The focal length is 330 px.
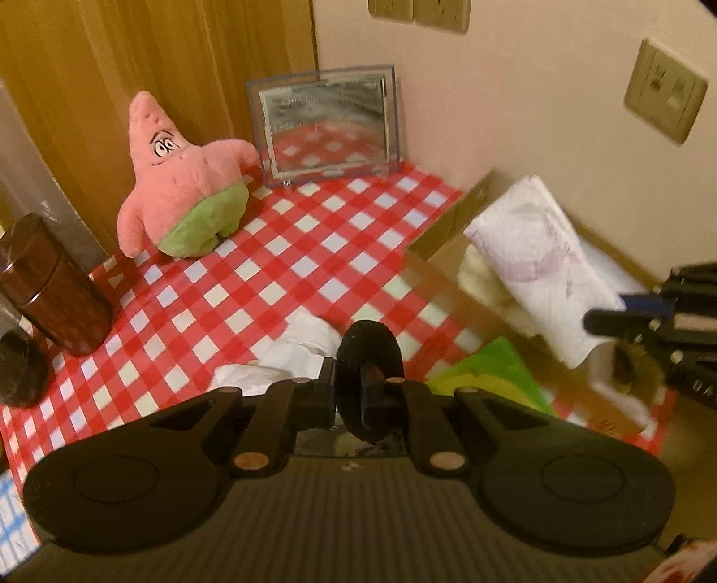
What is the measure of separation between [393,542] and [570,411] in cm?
36.1

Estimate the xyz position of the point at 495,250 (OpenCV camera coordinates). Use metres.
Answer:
(0.081, -0.019, 0.171)

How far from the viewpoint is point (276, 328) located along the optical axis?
0.379 m

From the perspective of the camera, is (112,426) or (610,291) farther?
(112,426)

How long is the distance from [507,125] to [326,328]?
347mm

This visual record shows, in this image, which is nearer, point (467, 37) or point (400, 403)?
point (400, 403)

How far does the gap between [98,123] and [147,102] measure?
0.081 m

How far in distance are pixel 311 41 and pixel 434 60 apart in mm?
259

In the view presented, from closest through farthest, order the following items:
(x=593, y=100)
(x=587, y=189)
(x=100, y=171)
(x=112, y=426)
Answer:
1. (x=593, y=100)
2. (x=112, y=426)
3. (x=587, y=189)
4. (x=100, y=171)

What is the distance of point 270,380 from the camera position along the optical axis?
0.872 feet

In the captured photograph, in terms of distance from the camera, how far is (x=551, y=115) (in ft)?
1.025

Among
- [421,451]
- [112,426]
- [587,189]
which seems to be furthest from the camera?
[587,189]

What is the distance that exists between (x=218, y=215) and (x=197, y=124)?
19.0 centimetres

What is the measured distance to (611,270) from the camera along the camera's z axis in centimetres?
35.3

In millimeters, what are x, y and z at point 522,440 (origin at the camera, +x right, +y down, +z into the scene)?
(39, 35, 62)

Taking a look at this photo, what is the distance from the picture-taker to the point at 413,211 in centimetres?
47.4

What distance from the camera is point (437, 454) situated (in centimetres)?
6.1

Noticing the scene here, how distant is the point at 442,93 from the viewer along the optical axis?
1.359ft

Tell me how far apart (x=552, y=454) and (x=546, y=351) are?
0.849 feet

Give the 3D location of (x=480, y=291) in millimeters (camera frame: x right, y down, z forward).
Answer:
(146, 8, 352)

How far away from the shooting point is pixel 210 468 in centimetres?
5.5

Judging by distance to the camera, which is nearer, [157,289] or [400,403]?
[400,403]

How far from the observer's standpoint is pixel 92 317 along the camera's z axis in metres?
0.355
